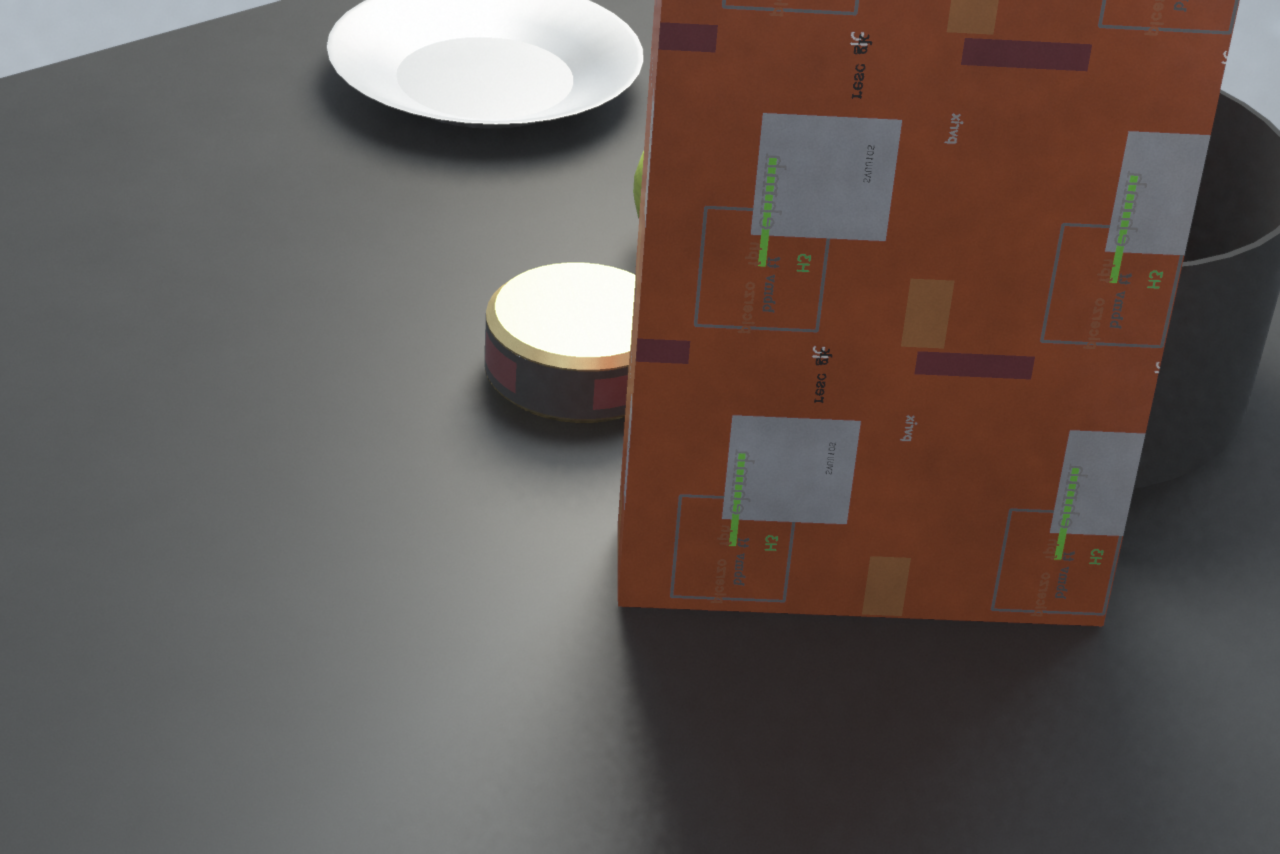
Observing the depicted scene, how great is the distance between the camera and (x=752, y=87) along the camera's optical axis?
865 mm

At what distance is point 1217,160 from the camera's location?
1159mm

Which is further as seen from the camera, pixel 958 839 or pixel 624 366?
pixel 624 366

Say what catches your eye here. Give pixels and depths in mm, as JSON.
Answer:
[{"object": "plate", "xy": [486, 58], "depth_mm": 1370}]

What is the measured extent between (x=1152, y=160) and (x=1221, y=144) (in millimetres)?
287

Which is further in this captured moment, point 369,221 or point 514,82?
point 514,82

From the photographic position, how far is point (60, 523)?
40.17 inches

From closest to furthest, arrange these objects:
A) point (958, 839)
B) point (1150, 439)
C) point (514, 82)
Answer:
point (958, 839) → point (1150, 439) → point (514, 82)

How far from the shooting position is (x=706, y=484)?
96.3cm

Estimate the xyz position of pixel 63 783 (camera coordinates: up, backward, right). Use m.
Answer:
(-0.128, -0.898, -0.207)

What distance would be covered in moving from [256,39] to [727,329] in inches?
21.60

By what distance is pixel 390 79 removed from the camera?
134.0cm

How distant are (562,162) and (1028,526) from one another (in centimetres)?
40.6

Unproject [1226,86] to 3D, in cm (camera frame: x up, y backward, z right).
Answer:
(43.8, -322.4, 75.4)

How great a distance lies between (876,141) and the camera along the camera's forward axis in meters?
0.878

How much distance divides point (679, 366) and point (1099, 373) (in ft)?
0.515

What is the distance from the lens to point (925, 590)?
0.995 meters

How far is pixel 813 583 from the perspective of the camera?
0.992 metres
